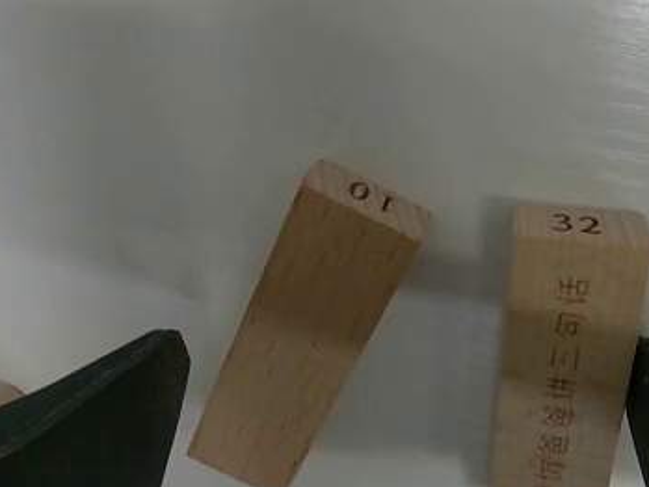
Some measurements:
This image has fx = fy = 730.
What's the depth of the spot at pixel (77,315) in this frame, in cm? 17 cm or so.
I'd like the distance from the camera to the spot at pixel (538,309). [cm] 13 cm or so.
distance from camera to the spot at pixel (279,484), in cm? The camera is 16 cm from the spot at pixel (279,484).
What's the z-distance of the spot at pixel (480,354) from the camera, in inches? The spot at pixel (480,354) sits about 6 in away.
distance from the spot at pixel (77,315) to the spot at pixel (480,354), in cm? My estimate is 9 cm.
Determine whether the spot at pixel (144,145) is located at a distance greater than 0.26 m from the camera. Nope.
